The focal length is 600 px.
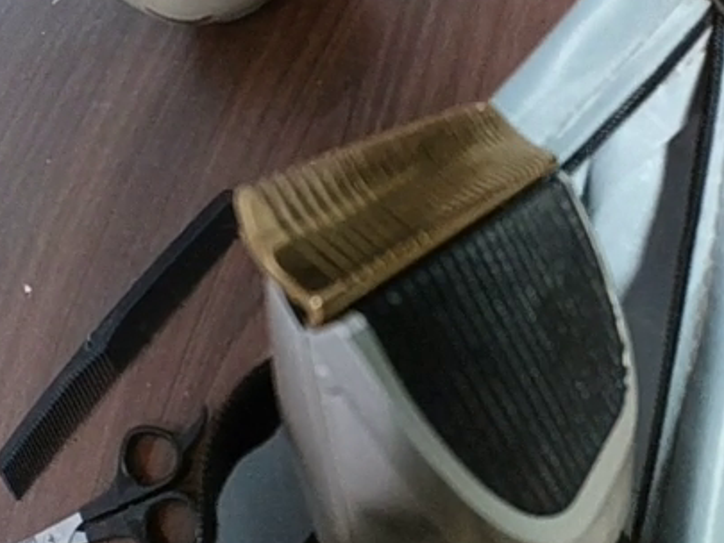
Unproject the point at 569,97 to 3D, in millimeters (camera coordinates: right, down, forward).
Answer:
(31, -26, 84)

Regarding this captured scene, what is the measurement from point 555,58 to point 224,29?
0.24m

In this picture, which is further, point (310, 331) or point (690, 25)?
point (690, 25)

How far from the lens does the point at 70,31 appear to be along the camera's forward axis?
0.34 metres

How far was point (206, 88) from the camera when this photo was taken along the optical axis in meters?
0.27

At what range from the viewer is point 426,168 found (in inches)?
2.42

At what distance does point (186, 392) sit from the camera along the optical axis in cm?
22.1

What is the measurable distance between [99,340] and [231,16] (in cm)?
16.2

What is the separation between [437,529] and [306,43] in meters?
0.25

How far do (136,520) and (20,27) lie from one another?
35.8 centimetres

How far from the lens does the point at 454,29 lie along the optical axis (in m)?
0.24

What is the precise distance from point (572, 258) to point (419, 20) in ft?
0.70

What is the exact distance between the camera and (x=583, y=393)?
60mm

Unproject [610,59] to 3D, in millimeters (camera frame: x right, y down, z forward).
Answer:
(37, -33, 82)

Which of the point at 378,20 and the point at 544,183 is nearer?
the point at 544,183

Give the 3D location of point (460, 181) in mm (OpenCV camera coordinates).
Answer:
(10, -9, 61)

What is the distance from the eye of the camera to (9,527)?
0.23 m

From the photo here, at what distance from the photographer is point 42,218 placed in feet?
0.93

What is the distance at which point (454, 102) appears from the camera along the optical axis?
0.738 ft

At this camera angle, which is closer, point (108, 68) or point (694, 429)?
point (694, 429)

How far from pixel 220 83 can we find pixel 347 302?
0.814 ft

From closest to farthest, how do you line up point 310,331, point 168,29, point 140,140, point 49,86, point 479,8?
1. point 310,331
2. point 479,8
3. point 140,140
4. point 168,29
5. point 49,86

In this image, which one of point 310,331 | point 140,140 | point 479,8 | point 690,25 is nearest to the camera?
point 310,331
